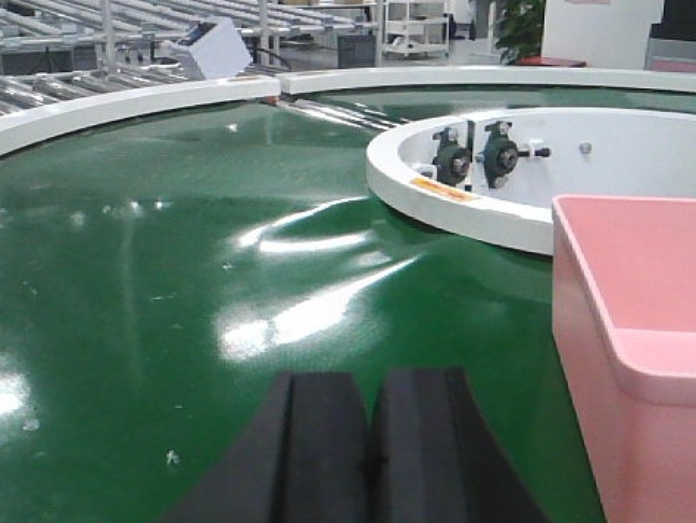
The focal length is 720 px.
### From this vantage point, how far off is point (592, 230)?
Maybe 502 millimetres.

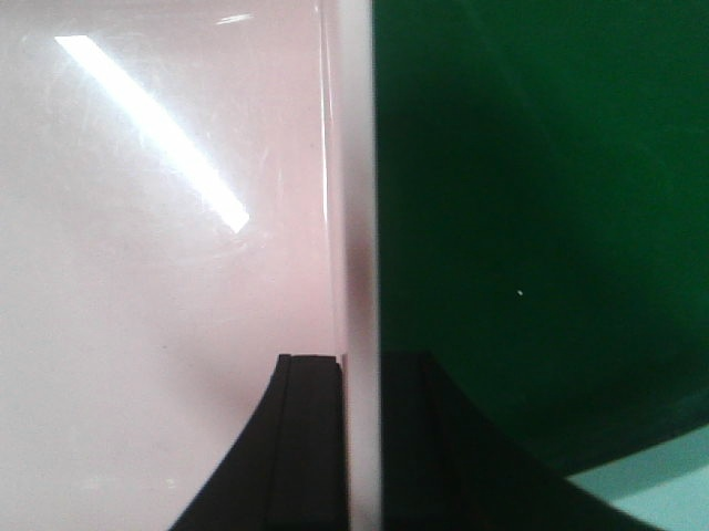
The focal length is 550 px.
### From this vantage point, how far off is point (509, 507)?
Maybe 64 millimetres.

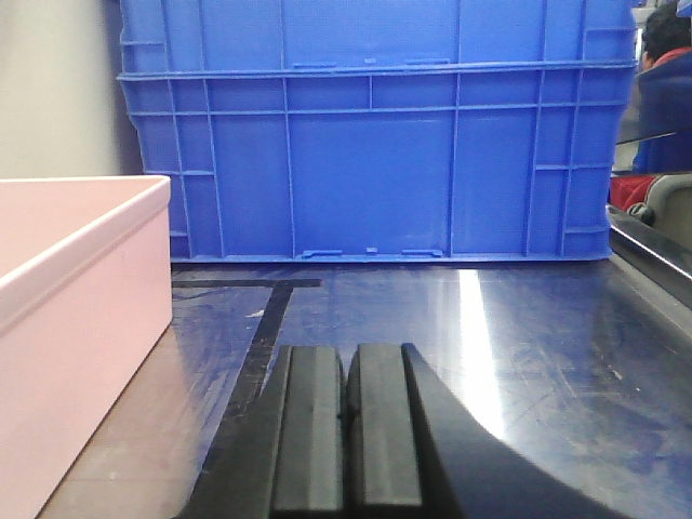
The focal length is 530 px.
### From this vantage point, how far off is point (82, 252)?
Maybe 249 millimetres.

